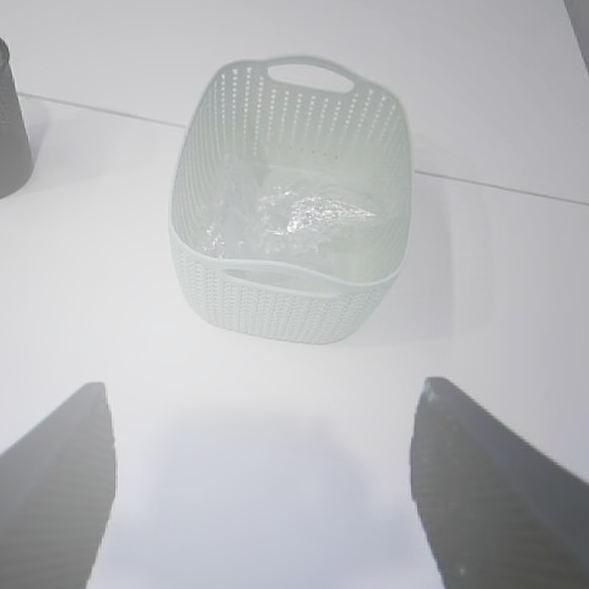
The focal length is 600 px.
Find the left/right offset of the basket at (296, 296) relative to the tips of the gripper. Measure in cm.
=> Right by 2.5cm
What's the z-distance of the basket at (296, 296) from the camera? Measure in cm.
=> 35.8cm
